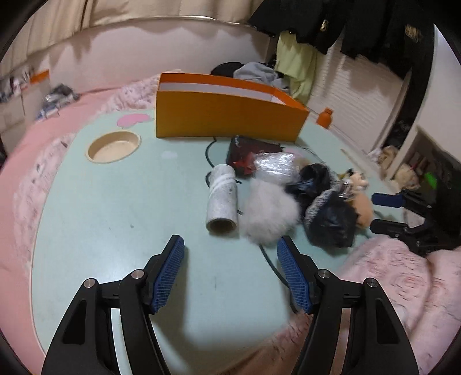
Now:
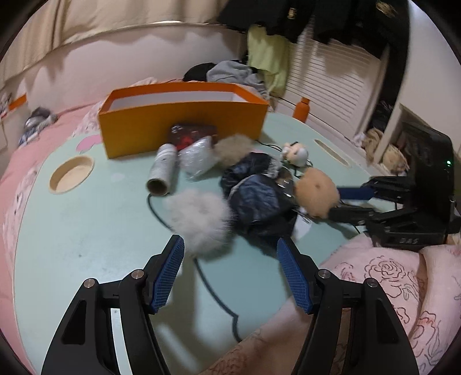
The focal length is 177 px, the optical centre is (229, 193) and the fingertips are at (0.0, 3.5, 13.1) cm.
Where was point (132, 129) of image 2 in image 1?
[186, 112]
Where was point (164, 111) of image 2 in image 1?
[213, 101]
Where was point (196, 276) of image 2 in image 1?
[260, 257]
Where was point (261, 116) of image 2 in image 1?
[300, 122]
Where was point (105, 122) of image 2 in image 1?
[160, 100]
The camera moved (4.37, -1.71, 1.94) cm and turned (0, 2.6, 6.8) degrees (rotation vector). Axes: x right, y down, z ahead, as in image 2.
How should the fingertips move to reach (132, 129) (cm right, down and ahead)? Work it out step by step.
In image 1: (186, 112)
Lens distortion: too large to triangulate
Depth ≈ 18.3 cm
Right of the camera ≈ -11.7 cm
Down from the camera ≈ -7.8 cm
From the fingertips = (right, down, depth) - fingertips = (-11.7, -7.8, 18.3) - (0.0, 3.5, 13.1) = (-11.7, -11.3, 5.2) cm
Is that point where the fingertips would close? no
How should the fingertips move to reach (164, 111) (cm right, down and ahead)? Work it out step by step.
In image 1: (213, 101)
Lens distortion: too large to triangulate
Depth ≈ 18.6 cm
Right of the camera ≈ -7.8 cm
Down from the camera ≈ -9.7 cm
From the fingertips = (right, down, depth) - fingertips = (-7.8, -9.7, 18.6) - (0.0, 3.5, 13.1) = (-7.8, -13.2, 5.5) cm
Is that point where the fingertips would close? no
